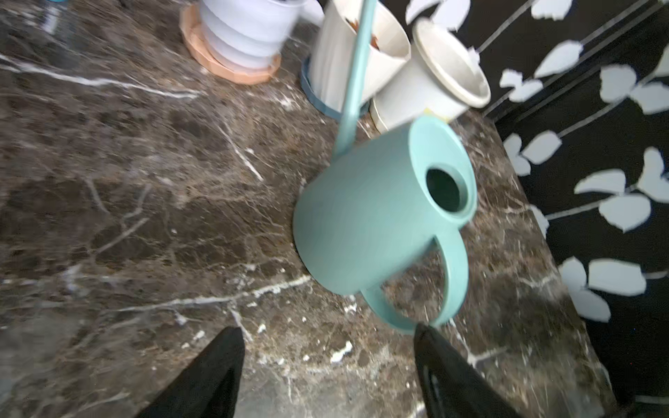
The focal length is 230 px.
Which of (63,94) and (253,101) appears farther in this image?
(253,101)

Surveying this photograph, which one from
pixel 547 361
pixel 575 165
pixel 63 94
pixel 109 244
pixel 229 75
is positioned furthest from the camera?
pixel 575 165

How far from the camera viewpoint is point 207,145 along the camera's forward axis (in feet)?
0.916

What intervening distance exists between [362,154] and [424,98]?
249 millimetres

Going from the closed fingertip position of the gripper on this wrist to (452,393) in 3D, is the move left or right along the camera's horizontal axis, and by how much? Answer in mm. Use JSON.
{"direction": "right", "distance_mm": 37}

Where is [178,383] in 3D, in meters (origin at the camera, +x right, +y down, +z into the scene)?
(-0.041, 0.047, 0.065)

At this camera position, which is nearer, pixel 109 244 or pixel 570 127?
pixel 109 244

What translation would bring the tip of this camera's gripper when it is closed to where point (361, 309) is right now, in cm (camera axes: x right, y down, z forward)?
(4.0, 7.3, 19.4)

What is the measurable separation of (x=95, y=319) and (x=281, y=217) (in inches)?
6.92

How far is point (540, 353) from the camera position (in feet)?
1.372

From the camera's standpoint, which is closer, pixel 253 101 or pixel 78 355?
pixel 78 355

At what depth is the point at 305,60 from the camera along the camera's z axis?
0.396 meters

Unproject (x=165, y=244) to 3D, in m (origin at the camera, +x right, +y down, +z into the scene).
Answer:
(-0.154, 0.037, 0.221)

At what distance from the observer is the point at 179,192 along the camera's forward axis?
245mm

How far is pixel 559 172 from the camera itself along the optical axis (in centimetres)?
67.4

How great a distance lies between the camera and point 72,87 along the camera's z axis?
0.774 feet

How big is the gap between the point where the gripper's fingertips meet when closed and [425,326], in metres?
0.038

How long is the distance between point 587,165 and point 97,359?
99.6 cm

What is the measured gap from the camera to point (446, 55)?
0.447 m

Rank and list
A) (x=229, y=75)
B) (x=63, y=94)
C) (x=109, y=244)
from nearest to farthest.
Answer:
1. (x=109, y=244)
2. (x=63, y=94)
3. (x=229, y=75)

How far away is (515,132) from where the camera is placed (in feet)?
2.612

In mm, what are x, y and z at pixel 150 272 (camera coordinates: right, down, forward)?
(-158, 58, 208)

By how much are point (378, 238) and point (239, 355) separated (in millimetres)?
130

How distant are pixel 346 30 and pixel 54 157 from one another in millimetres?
324

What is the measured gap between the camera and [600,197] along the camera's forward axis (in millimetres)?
595

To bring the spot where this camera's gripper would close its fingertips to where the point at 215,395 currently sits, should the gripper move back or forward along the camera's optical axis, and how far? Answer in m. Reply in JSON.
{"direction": "back", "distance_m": 0.019}

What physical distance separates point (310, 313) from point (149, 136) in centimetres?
25.0
